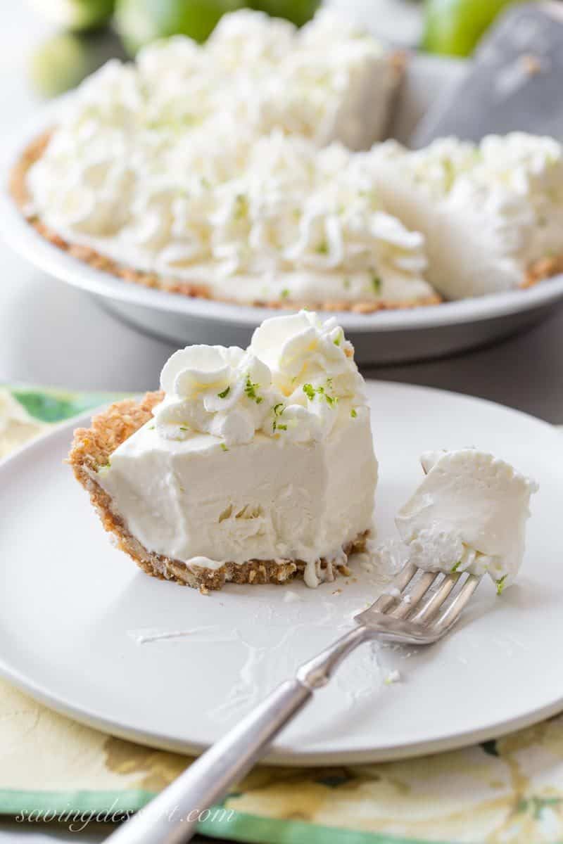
Estimate the camera's range to the slice of pie located at (239,461). No need to be exact. Write numbers in words. forty-four centimetres
How far off is the fork tines from whoever took this picture? No need to be exact. Write numbers in words. forty-three centimetres
How far does the camera sit from the remaining pie in dish located at (232,169)? No need to be exact. Write numbers in words. sixty-four centimetres
What's the camera depth reading for the spot at (16,606)? No need to be exact. Write numbers in words. forty-three centimetres
Distance from camera: which is greater, the spot at (262,281) or the spot at (403,599)? the spot at (262,281)
Depth to the spot at (540,341), please. No need to be exact. Write numbers in words. sixty-two centimetres
